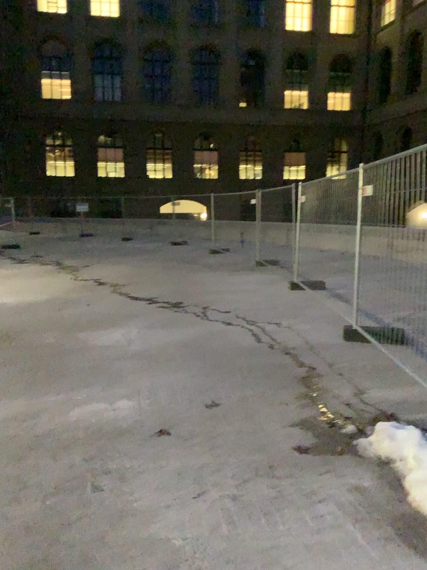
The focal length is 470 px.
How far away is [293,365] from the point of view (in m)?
4.53

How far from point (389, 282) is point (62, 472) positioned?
3.14m

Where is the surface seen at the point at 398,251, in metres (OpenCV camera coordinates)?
(1.66, -0.24, 4.22)

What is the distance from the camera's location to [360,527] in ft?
7.16

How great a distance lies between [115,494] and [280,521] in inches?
33.6

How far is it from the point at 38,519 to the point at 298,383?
242cm

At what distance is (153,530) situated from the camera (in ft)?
7.15

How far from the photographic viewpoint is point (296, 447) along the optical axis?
9.65ft

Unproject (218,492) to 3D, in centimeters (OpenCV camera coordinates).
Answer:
(3, 112, 247)

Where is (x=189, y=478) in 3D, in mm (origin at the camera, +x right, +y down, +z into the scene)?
(-130, 1100, 2592)

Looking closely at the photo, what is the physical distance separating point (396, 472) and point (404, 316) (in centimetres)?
181

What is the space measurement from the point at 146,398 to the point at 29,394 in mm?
975

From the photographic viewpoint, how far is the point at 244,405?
11.8 feet

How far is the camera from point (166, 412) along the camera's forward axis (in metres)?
3.48

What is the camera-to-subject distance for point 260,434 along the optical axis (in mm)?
3129

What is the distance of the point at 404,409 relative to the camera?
3451 millimetres

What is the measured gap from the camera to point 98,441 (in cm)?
302
